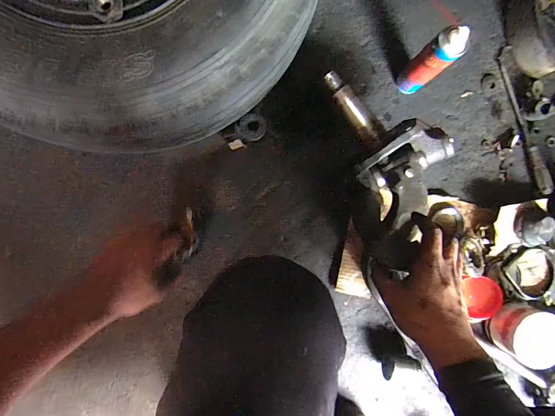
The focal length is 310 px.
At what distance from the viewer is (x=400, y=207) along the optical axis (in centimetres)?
55.7

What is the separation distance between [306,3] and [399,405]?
799 mm

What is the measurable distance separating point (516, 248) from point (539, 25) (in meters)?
0.440

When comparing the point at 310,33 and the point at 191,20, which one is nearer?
the point at 191,20

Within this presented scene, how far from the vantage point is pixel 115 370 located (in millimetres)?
634

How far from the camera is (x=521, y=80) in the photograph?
661 millimetres

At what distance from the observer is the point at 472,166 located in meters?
0.676

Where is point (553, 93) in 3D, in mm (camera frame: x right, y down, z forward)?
(609, -252, 687)

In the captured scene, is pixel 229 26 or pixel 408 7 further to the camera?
pixel 408 7

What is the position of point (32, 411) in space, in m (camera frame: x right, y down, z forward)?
(-0.480, 0.400, 0.610)

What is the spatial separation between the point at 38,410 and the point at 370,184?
77.6cm

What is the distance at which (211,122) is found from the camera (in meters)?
0.507

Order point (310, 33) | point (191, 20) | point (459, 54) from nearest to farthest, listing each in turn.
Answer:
point (191, 20) < point (459, 54) < point (310, 33)

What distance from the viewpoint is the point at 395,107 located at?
2.194 feet

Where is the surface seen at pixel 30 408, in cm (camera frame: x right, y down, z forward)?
(-48.1, 39.1, 60.7)

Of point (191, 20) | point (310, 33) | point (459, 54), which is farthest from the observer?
point (310, 33)

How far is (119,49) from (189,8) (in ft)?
0.379

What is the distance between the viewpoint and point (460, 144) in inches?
26.69

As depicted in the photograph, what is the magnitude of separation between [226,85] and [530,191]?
0.660 meters

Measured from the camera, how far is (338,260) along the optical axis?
0.652 metres

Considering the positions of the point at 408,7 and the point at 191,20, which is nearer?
the point at 191,20

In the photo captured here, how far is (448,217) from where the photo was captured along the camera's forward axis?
0.637m

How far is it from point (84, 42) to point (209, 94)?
188 millimetres
